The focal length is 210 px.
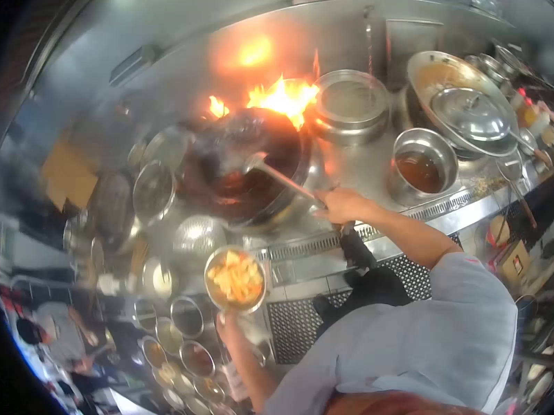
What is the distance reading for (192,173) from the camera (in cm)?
77.8

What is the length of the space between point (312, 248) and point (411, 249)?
422mm

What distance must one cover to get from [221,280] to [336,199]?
13.78 inches

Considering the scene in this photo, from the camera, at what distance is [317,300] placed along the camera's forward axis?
5.339 ft

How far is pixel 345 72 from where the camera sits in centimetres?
73.1

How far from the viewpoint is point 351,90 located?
0.707 metres

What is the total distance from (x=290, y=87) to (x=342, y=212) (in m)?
0.481

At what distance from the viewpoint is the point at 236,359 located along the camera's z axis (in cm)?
39.9

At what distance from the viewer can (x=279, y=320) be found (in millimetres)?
1320

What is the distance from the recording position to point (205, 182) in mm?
782

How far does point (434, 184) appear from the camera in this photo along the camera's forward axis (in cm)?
66.3

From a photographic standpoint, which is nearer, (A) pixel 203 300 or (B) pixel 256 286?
(B) pixel 256 286

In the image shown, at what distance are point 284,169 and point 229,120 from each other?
307mm

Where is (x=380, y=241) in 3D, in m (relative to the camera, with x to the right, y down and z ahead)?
(0.346, 0.124, 0.657)

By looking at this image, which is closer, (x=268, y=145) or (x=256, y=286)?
(x=256, y=286)

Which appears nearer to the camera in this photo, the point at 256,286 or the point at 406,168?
the point at 256,286

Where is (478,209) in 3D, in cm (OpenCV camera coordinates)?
(77.1, 3.3, 54.5)

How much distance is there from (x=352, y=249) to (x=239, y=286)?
0.352 m

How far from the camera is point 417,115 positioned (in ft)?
2.172

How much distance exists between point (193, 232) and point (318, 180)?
543mm

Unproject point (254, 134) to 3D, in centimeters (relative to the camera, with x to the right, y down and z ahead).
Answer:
(-9.1, -27.4, 77.5)
